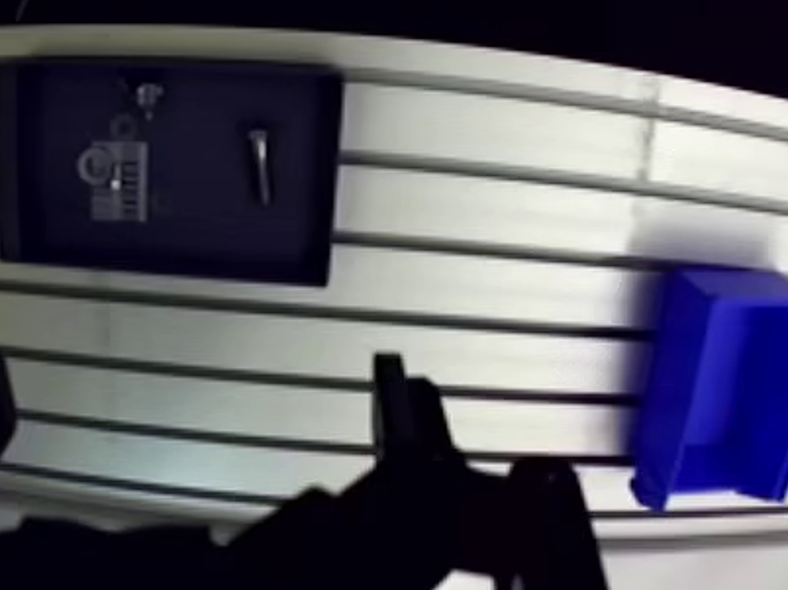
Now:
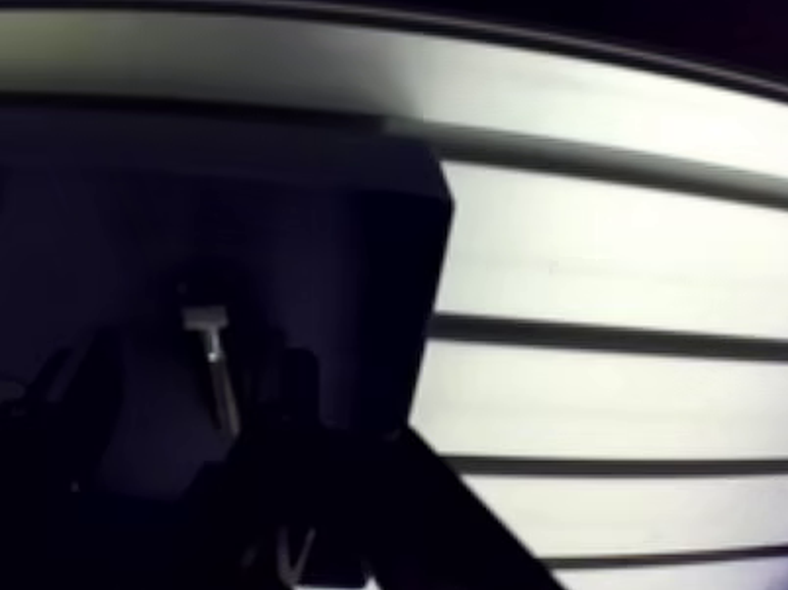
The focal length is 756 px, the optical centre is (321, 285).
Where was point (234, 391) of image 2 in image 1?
[268, 179]
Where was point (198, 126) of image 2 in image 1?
[261, 62]
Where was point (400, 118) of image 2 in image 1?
[337, 65]
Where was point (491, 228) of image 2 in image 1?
[378, 110]
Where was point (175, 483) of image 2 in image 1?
[240, 249]
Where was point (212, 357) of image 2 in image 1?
[260, 155]
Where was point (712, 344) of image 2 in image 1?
[502, 174]
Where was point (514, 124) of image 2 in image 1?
[383, 65]
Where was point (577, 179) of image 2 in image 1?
[413, 87]
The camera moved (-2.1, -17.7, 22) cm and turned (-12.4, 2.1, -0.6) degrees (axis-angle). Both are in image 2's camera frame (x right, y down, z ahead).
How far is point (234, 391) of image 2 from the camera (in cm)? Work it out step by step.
In image 1: (268, 179)
Lens distortion: small
Without the rotation = (268, 179) rotated by (12.4, -2.1, 0.6) degrees = (238, 3)
Disparity in y = 3 - 391 = -388 px
Pixels from centre = 3 - 285 = -282 px
Depth = (focal length · move down - pixels from centre · move ahead) / disparity = (756 · (-17.7) - (-282) · 22) / (-388) = (-13381.2 - (-6204)) / (-388) = -7177.2 / (-388) = 18.5 cm
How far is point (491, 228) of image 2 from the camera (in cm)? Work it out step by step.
In image 1: (378, 110)
Lens distortion: small
Without the rotation = (378, 110) rotated by (12.4, -2.1, 0.6) degrees = (356, -73)
Disparity in y = -73 - 228 = -301 px
Pixels from centre = -73 - 285 = -358 px
Depth = (focal length · move down - pixels from centre · move ahead) / disparity = (756 · (-17.7) - (-358) · 22) / (-301) = (-13381.2 - (-7876)) / (-301) = -5505.2 / (-301) = 18.3 cm
